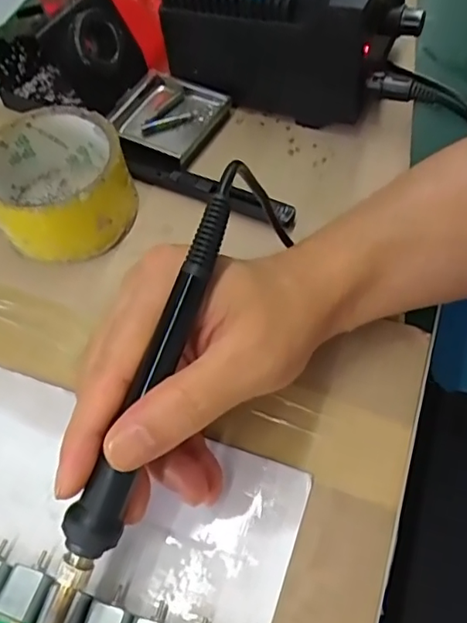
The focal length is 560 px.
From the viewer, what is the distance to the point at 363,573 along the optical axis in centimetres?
25.0

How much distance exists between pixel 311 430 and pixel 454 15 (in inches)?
22.61

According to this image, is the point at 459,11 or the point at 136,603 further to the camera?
the point at 459,11

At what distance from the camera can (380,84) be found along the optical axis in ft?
1.195

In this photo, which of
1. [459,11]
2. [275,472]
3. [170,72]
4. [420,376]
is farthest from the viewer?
[459,11]

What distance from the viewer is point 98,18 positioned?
36.8 centimetres

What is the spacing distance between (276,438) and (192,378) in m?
0.093

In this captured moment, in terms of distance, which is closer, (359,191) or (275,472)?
(275,472)

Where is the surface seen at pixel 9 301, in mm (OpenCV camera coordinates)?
(-132, -6, 330)

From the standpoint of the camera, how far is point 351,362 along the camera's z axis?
30.2 cm

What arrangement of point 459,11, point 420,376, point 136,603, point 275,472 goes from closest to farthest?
point 136,603 → point 275,472 → point 420,376 → point 459,11

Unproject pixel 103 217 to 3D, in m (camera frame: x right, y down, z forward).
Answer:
(-0.076, -0.055, 0.330)

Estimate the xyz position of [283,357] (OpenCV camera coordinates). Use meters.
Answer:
(0.020, 0.019, 0.222)

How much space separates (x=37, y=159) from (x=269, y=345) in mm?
239

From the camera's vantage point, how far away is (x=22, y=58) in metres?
0.419

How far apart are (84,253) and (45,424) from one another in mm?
106

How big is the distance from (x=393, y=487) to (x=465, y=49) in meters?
0.639

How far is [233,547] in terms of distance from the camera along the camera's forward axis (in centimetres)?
25.4

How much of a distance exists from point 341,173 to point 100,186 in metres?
0.159

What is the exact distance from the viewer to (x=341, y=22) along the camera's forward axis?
1.081 ft

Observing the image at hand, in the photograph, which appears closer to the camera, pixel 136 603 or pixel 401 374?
pixel 136 603

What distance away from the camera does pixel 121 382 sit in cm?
21.2

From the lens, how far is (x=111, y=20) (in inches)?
14.66
